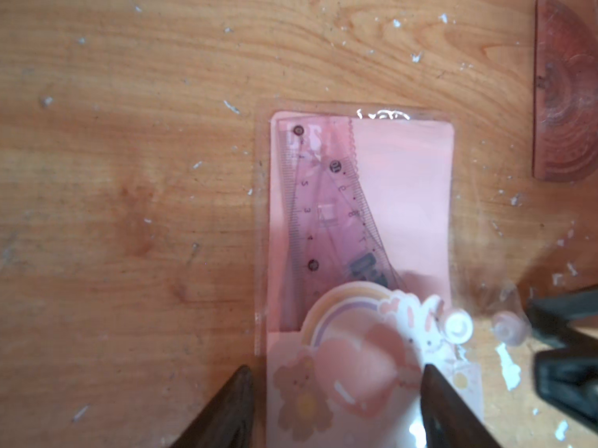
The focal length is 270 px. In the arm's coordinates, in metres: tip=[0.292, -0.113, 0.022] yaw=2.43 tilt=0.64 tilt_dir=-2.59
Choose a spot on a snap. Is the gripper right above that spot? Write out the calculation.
Snap: pixel (459, 326)
Spot straight below the gripper: (329, 369)
Offset right in the picture ≈ 0.049 m
Offset up in the picture ≈ 0.016 m
Picture right, in the arm's axes = (cos(yaw), sin(yaw)) = (cos(2.43), sin(2.43)) = (-0.757, 0.653)
Picture up, in the arm's axes = (-sin(yaw), cos(yaw)) = (-0.653, -0.757)
Move = offset right · picture right + offset up · picture up = 0.049 · (-0.757, 0.653) + 0.016 · (-0.653, -0.757) = (-0.048, 0.020) m
New position = tip + move = (0.292, -0.113) + (-0.048, 0.020) = (0.244, -0.093) m
Length of the move = √((-0.048)² + 0.020²) = 0.052 m
Lined up (within 0.02 m)? 0.052 ≥ 0.02, so no
